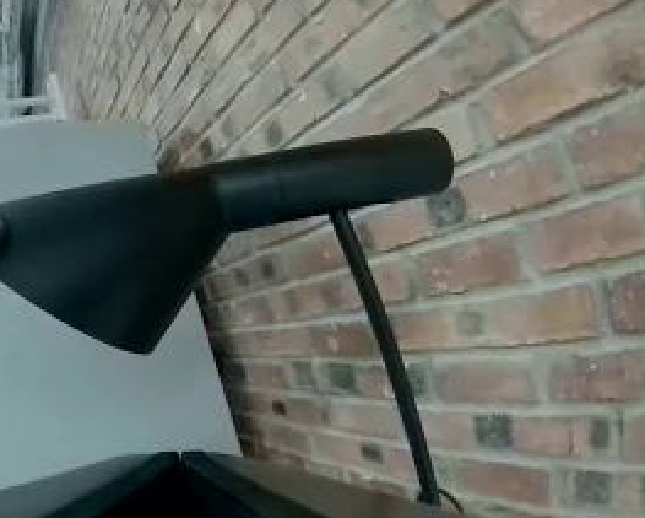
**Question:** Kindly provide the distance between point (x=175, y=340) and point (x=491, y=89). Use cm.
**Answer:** 52.5 cm

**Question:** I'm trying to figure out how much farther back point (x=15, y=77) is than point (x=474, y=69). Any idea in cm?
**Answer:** 98.5 cm

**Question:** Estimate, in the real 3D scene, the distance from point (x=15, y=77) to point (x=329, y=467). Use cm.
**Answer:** 208.8 cm

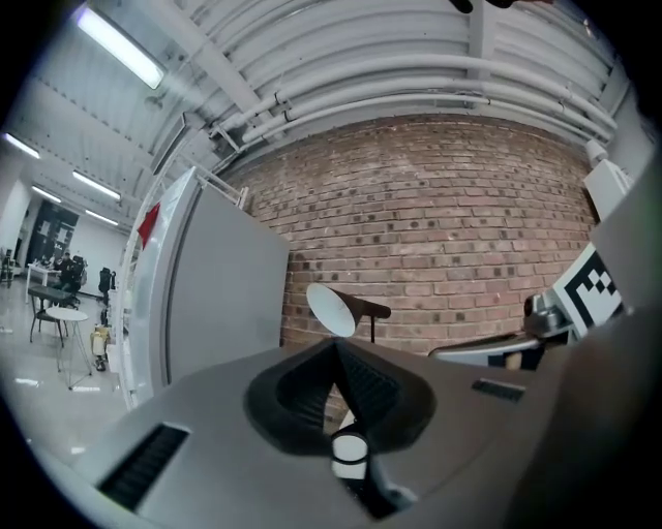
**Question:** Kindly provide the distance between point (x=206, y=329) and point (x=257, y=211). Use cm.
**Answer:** 93.7 cm

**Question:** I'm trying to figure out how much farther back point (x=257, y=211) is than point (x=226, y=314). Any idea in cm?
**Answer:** 63.9 cm

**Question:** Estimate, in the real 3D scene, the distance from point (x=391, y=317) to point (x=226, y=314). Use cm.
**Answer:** 60.6 cm

